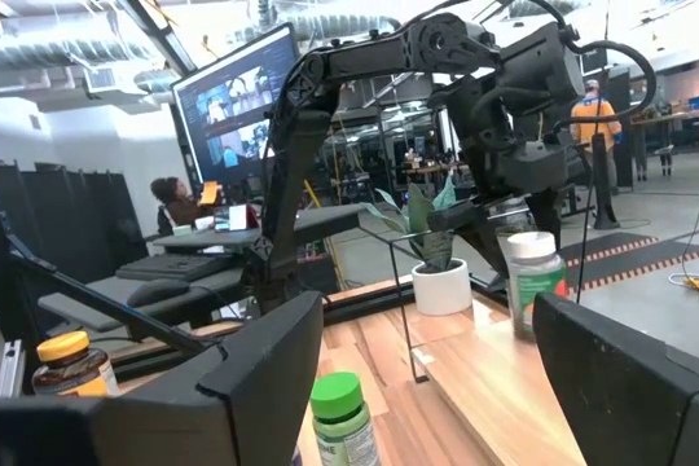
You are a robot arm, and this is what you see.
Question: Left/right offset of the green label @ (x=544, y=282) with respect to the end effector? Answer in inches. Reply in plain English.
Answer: Lining my fingers up with the green label @ (x=544, y=282) takes a sideways move of 5.8in right.

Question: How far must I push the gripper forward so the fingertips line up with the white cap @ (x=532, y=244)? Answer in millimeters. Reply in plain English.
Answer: The forward distance from the fingertips along the gripper's axis to the white cap @ (x=532, y=244) is 320mm.

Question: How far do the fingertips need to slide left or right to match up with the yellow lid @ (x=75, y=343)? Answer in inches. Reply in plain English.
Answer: The side-to-side move that centers the gripper on the yellow lid @ (x=75, y=343) is 10.5in left.

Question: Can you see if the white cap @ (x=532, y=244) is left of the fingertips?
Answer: no

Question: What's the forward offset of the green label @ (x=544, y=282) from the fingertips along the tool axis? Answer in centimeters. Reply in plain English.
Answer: To be level with the green label @ (x=544, y=282), the gripper must still advance 30.1cm.

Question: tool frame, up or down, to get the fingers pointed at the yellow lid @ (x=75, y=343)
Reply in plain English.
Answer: For pointing at the yellow lid @ (x=75, y=343), the required vertical shift in gripper coordinates is down.

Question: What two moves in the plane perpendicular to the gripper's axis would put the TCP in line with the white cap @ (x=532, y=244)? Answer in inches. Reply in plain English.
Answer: To center the white cap @ (x=532, y=244) on the tool axis, the gripper moves 5.3in right and 4.3in down.

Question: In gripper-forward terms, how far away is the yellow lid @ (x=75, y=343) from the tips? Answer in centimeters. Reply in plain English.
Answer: Only counting the approach direction, the yellow lid @ (x=75, y=343) is forward of the fingertip plane by 18.8cm.

